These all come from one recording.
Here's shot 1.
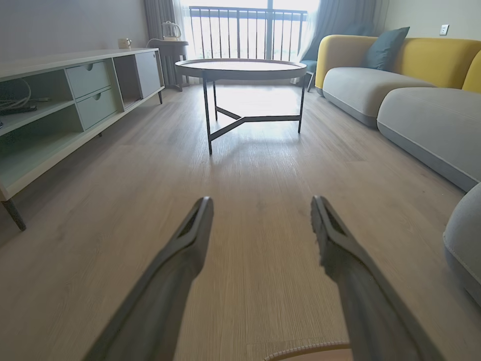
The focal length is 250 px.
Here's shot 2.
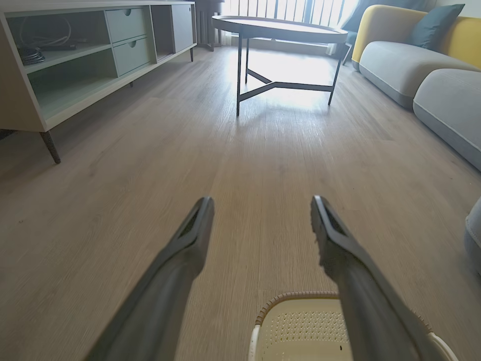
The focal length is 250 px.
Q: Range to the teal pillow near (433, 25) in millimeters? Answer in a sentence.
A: From where the picture was taken, the teal pillow near (433, 25) is about 1828 mm away.
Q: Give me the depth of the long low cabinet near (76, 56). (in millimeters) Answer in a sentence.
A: From where the picture was taken, the long low cabinet near (76, 56) is about 1032 mm away.
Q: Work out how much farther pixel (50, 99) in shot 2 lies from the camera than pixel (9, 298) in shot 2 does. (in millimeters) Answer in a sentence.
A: Measured from the camera, pixel (50, 99) in shot 2 sits behind pixel (9, 298) in shot 2 by 461 mm.
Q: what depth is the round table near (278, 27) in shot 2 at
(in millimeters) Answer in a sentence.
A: Relative to the camera, the round table near (278, 27) in shot 2 sits at a depth of 1160 mm.
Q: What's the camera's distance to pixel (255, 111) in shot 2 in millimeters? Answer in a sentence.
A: In camera coordinates, pixel (255, 111) in shot 2 has a depth of 1466 mm.
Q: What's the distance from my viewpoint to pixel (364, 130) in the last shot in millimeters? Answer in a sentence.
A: The camera sees pixel (364, 130) in the last shot at a depth of 1313 mm.
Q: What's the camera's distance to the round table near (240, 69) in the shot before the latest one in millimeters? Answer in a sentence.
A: The round table near (240, 69) in the shot before the latest one is at a depth of 1222 mm.
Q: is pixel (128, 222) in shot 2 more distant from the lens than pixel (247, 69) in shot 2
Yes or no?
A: No.
